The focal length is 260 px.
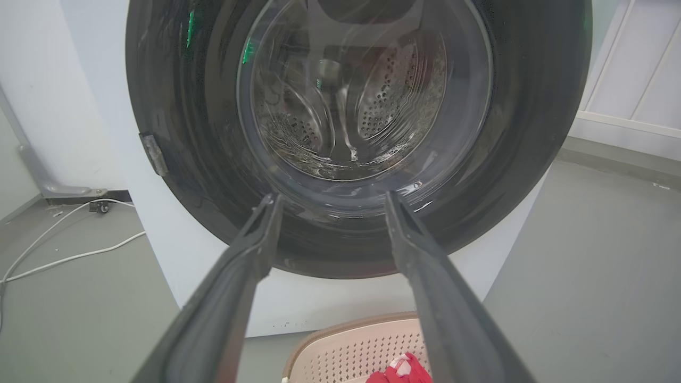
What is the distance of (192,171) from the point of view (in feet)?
0.971

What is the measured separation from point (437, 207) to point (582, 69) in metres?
0.227

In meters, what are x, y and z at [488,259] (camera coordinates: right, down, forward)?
(0.284, 0.141, 0.491)

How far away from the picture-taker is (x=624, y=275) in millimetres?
699

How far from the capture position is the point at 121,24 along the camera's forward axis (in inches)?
9.41

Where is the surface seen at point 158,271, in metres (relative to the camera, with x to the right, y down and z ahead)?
(-0.482, 0.230, 0.691)

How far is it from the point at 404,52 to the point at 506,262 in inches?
27.40

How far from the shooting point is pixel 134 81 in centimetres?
24.4

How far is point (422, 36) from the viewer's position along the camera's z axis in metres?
0.315

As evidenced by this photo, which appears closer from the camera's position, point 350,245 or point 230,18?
point 230,18

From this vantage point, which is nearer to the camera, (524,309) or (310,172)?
(310,172)

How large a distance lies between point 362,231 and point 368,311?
0.744 ft

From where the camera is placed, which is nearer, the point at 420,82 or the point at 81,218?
the point at 420,82

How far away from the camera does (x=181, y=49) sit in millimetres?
240

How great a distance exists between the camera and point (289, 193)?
371mm

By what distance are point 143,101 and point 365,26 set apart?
0.827 feet

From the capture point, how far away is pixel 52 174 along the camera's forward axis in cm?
86.4

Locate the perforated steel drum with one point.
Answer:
(372, 107)
